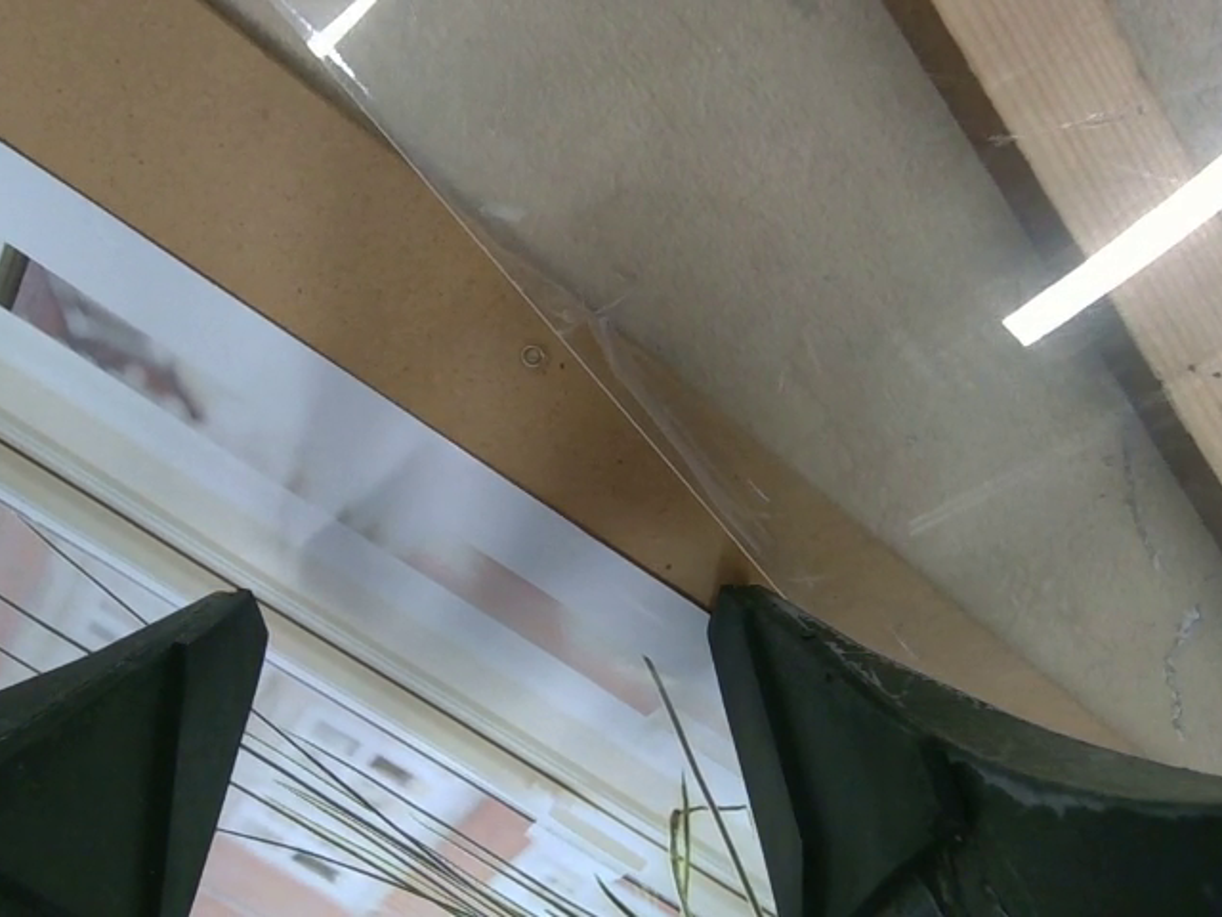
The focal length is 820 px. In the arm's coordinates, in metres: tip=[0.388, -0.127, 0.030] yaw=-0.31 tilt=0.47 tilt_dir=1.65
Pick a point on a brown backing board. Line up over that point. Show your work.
Brown backing board: pixel (125, 86)
Going straight down, the gripper lands at: (503, 576)
Offset right in the image: about -0.060 m
Offset up in the image: about 0.086 m
Image right, in the arm's axes = (cos(yaw), sin(yaw)) = (cos(-0.31), sin(-0.31)) = (0.952, -0.305)
Image up, in the arm's axes = (-sin(yaw), cos(yaw)) = (0.305, 0.952)
Move = offset right * image right + offset up * image up = -0.060 * (0.952, -0.305) + 0.086 * (0.305, 0.952) = (-0.031, 0.100) m
Goal = tip + move = (0.388, -0.127) + (-0.031, 0.100) = (0.357, -0.027) m
Length of the move = sqrt((-0.031)^2 + 0.100^2) = 0.105 m
Lined up to begin with (within 0.02 m)? 0.105 >= 0.02, so no
